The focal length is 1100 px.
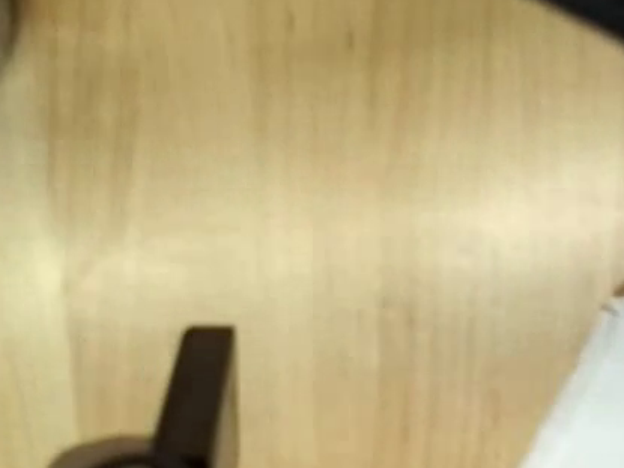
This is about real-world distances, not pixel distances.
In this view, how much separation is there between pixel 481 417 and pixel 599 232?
0.05 m

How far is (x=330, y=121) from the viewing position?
0.24m

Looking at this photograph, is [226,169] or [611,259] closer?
[611,259]

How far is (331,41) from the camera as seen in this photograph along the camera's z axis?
233 mm

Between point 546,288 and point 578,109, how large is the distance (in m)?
0.04

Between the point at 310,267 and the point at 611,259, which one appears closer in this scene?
the point at 611,259

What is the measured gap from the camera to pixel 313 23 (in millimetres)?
233

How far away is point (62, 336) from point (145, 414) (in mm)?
29

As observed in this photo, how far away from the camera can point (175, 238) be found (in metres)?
0.26

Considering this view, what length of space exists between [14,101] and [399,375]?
11.2 centimetres

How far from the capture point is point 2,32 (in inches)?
9.77

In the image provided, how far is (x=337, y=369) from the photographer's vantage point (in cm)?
26.1

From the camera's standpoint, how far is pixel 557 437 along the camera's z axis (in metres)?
0.25

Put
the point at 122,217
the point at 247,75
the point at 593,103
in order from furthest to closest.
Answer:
1. the point at 122,217
2. the point at 247,75
3. the point at 593,103

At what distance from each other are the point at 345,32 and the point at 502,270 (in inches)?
2.42

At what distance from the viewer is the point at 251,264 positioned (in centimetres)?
25.8

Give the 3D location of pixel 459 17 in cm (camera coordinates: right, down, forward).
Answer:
(3.0, -4.4, 22.3)

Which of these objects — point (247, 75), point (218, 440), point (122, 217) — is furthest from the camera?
point (122, 217)

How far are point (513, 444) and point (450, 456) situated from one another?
0.02m

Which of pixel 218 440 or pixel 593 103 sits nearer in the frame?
pixel 218 440

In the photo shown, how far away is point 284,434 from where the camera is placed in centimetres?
27.1

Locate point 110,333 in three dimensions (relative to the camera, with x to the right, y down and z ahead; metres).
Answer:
(-0.050, 0.025, 0.278)

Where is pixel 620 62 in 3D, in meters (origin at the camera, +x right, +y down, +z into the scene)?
(0.061, -0.034, 0.216)
